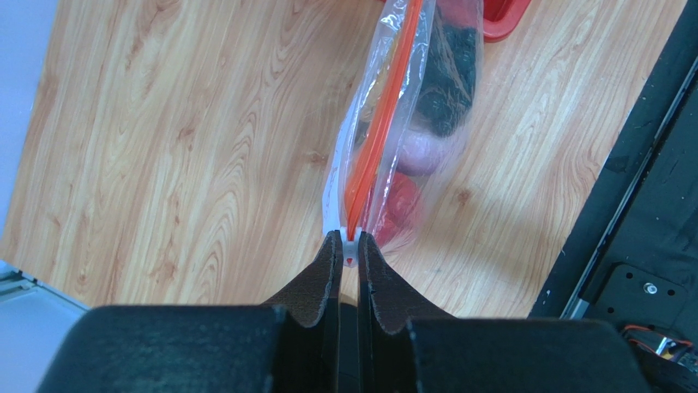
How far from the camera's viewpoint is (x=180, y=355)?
0.030 meters

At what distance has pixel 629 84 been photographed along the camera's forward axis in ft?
1.147

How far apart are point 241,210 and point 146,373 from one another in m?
0.433

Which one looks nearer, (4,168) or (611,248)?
(611,248)

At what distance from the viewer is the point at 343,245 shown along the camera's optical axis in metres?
0.132

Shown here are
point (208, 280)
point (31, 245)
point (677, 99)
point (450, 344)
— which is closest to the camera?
point (450, 344)

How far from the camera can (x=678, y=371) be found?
26.0 centimetres

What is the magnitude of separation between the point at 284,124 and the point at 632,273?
407mm

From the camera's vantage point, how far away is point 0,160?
0.486 meters

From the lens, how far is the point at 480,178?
0.385 m

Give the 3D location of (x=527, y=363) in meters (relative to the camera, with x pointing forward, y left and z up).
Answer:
(0.030, -0.015, -0.014)

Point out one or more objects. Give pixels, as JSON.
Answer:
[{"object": "red zipper", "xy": [381, 123]}]

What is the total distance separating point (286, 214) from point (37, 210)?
385 mm

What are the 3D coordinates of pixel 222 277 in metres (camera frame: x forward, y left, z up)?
(0.457, 0.171, -0.100)

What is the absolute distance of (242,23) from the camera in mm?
423

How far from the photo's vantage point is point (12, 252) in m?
0.524

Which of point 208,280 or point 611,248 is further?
point 208,280

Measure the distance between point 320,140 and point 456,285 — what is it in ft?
0.748
